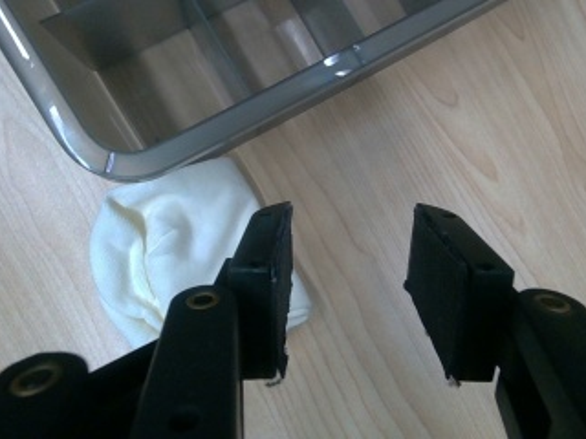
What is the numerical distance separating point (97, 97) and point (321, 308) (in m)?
0.160

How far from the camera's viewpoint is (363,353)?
0.219 m

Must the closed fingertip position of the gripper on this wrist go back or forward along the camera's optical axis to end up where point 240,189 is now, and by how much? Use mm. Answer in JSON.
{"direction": "forward", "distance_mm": 86}

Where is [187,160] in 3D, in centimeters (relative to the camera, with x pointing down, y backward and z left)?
(-2.0, -13.7, 3.6)

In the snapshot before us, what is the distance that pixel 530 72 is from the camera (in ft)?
0.791

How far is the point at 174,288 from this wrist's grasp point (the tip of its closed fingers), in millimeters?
101

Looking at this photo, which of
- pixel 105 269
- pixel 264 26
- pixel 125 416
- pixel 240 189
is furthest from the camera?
pixel 264 26

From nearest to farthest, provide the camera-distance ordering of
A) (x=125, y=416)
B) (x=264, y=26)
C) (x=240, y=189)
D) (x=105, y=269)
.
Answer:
(x=125, y=416)
(x=105, y=269)
(x=240, y=189)
(x=264, y=26)

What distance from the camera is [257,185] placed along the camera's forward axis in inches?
8.58

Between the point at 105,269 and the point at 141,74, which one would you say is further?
the point at 141,74

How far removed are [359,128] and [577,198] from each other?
14.7 cm

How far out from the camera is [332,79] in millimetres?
144

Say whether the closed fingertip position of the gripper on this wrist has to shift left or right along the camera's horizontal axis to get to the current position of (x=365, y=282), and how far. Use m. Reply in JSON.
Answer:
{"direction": "right", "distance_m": 0.026}

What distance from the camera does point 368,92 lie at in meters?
0.228

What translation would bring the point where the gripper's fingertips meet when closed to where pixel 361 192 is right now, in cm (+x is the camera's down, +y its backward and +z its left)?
(-2.1, -11.3, -2.5)

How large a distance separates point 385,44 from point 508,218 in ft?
0.475

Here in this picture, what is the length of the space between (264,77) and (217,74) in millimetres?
26

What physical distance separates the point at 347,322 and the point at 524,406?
15.6 cm

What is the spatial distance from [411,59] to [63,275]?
22.4cm

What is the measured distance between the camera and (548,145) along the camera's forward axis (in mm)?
240

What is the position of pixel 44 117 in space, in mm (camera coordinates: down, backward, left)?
(-33, -133, 81)

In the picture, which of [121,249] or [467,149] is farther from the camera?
[467,149]

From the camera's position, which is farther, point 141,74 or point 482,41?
point 482,41

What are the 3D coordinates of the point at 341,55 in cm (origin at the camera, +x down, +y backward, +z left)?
(-6.0, -14.4, -1.8)

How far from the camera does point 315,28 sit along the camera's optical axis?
224 millimetres

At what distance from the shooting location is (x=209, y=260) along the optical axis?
0.192m

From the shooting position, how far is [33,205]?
205mm
